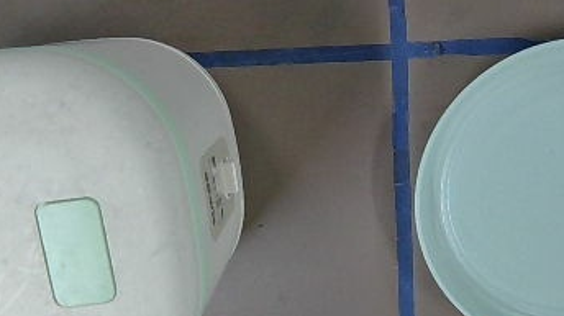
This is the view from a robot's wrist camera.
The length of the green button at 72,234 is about 4 centimetres.
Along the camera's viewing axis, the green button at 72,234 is 31 centimetres out.
